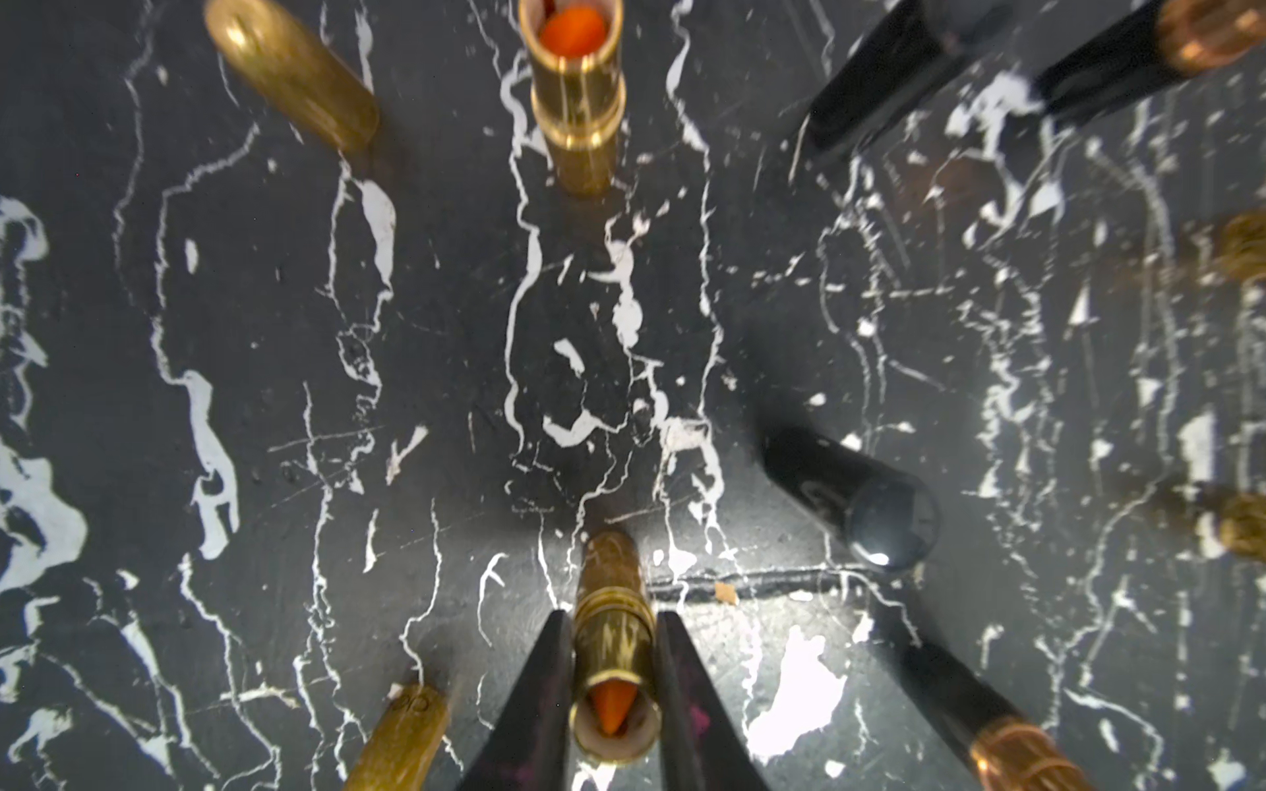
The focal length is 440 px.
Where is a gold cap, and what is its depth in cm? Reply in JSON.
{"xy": [266, 42], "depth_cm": 9.1}
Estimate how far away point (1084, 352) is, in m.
0.13
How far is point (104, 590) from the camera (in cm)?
13.2
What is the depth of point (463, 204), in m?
0.13
